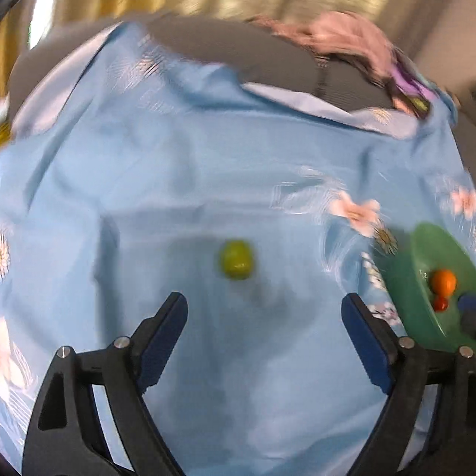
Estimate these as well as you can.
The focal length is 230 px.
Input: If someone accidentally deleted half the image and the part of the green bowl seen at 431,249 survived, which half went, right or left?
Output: left
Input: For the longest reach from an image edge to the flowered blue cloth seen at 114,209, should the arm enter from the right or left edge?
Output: right
